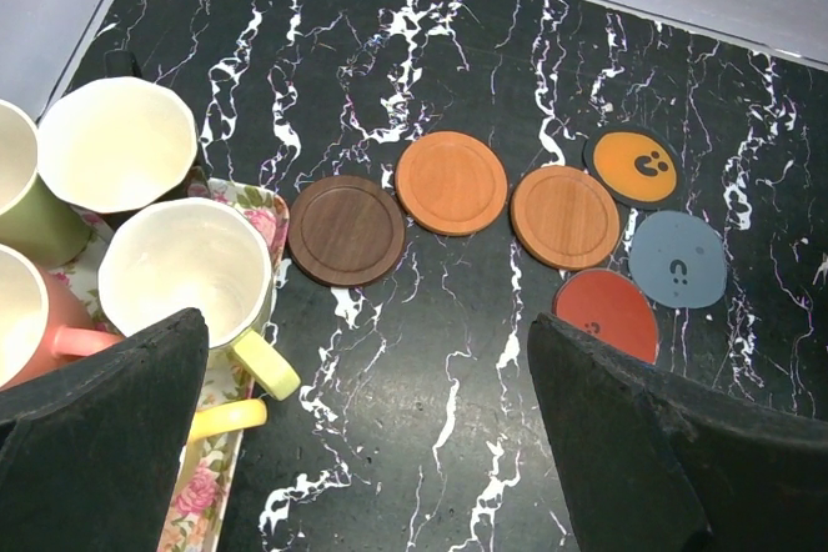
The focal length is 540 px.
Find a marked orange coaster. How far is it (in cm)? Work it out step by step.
Location: (452, 184)
Opposite edges: (411, 144), (490, 222)
Size in pixels = sqrt((490 - 411)^2 + (222 - 144)^2) = 111 px
Actual size ≈ 8.9 cm
Depth = focal length * actual size / size in pixels = 540 * 8.9 / 111 = 43.3 cm
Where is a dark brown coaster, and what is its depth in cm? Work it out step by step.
Location: (346, 217)
Opposite edges: (290, 231), (404, 231)
Size in pixels = 404 - 290 = 114 px
Actual size ≈ 8.5 cm
Depth = focal length * actual size / size in pixels = 540 * 8.5 / 114 = 40.3 cm
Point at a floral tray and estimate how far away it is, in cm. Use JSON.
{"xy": [199, 505], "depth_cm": 33.7}
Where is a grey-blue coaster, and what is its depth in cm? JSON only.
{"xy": [677, 264], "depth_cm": 43.6}
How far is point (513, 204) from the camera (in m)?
0.429
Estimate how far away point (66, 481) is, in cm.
8.2
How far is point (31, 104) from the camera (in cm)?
42.0
